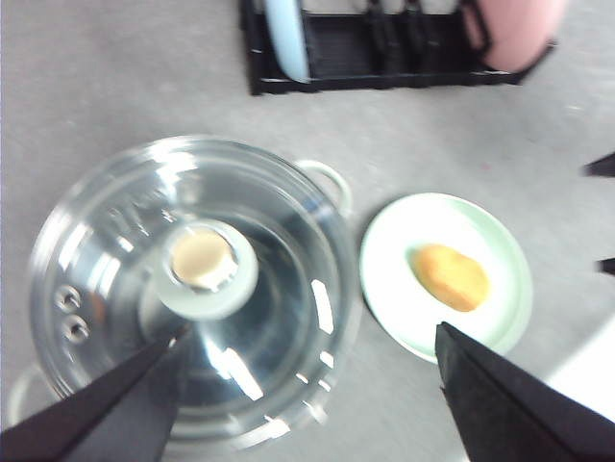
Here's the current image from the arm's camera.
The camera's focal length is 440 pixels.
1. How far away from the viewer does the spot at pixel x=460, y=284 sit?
47.6 cm
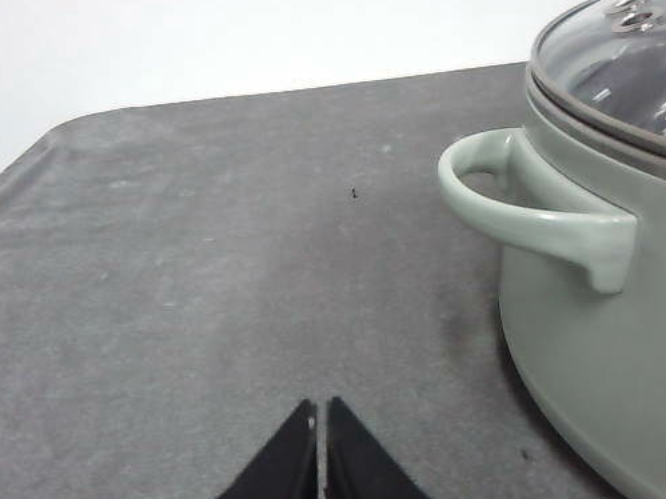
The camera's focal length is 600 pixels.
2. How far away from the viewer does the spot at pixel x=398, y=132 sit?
57.5 cm
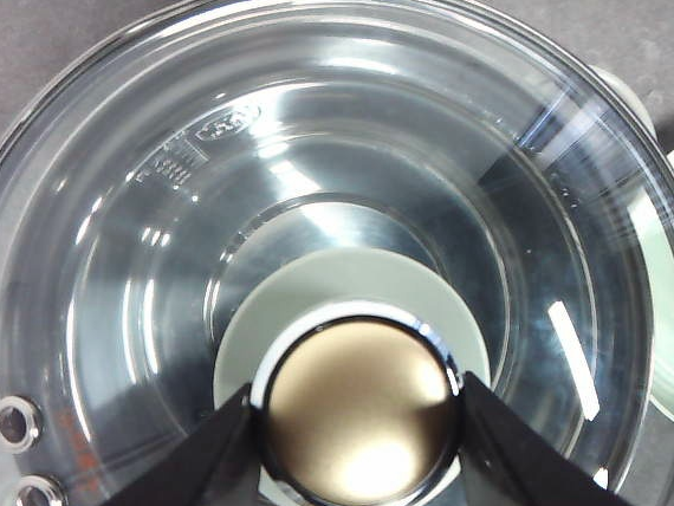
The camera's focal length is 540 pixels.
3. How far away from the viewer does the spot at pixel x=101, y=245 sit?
21.1 cm
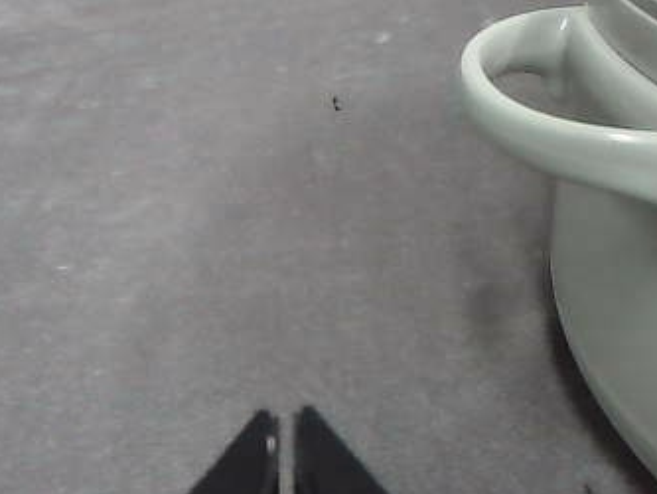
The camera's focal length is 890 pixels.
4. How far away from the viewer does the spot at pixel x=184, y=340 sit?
32.9 cm
